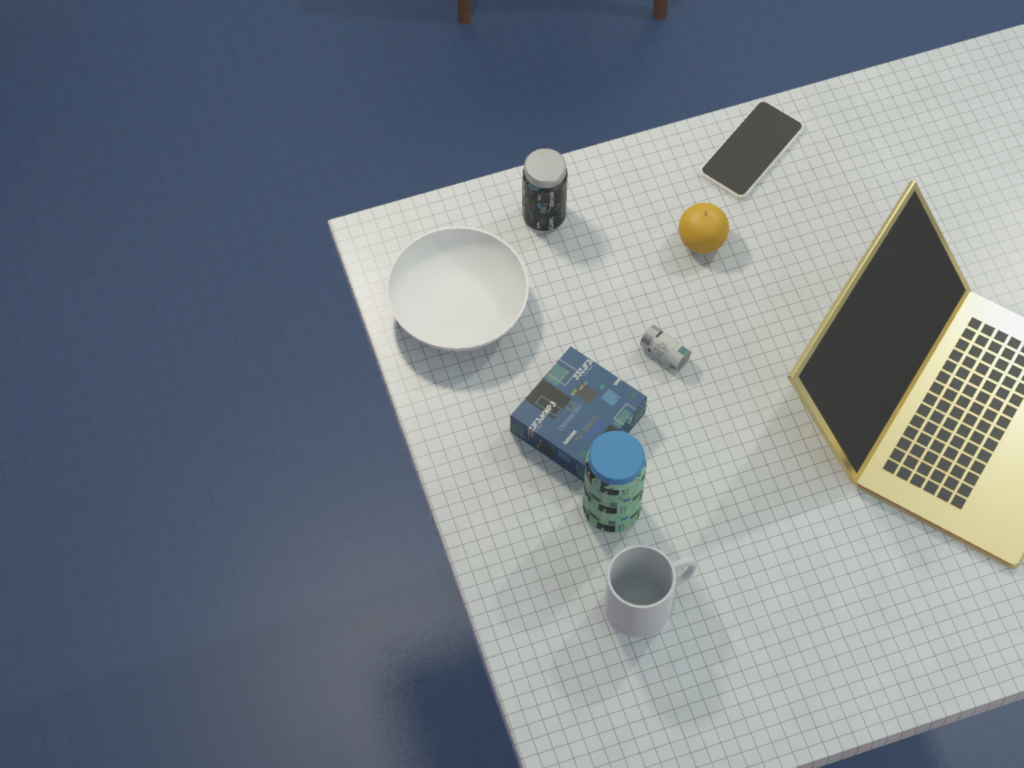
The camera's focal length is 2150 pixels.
(1) Does the jar seen at (614, 482) measure less than 0.51 feet from side to side?
A) No B) Yes
Solution: B
